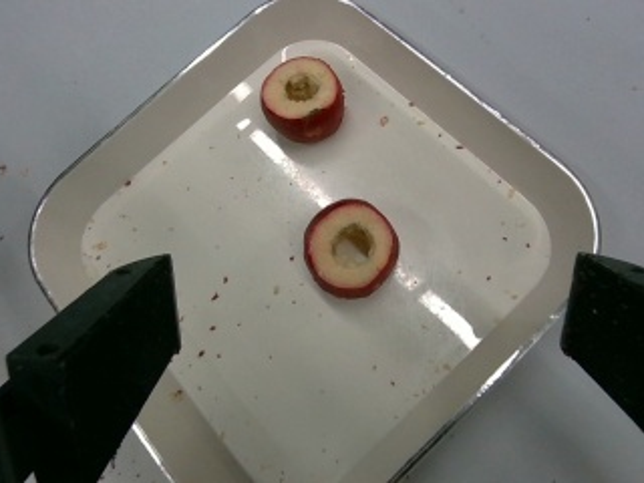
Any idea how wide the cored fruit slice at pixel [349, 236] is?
~28 millimetres
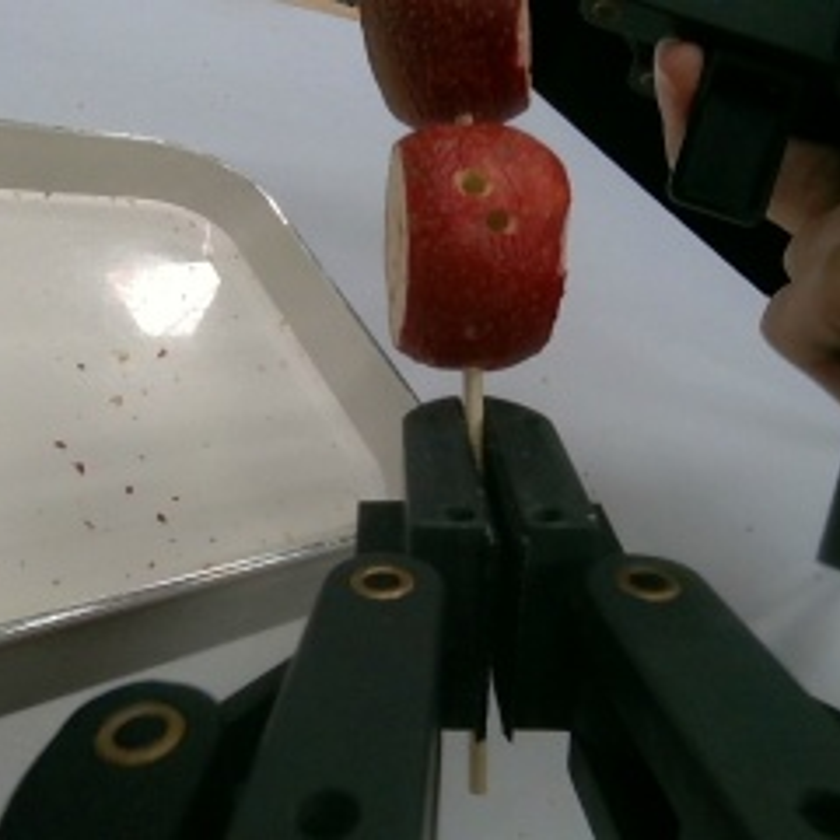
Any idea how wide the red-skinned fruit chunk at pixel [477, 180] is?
~20 millimetres
